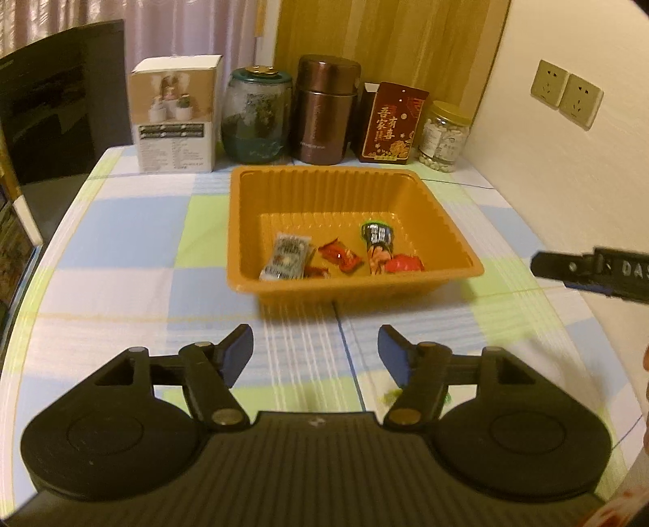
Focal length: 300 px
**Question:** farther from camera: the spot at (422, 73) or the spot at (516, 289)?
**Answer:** The spot at (422, 73)

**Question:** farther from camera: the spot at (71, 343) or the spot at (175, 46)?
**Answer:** The spot at (175, 46)

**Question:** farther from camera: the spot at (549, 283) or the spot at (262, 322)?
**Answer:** The spot at (549, 283)

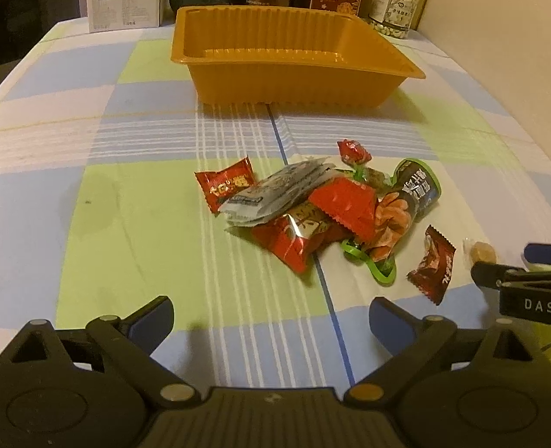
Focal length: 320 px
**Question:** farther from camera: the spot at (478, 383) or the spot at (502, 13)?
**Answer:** The spot at (502, 13)

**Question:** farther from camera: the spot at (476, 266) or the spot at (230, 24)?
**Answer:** The spot at (230, 24)

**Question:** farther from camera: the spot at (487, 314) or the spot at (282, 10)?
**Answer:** The spot at (282, 10)

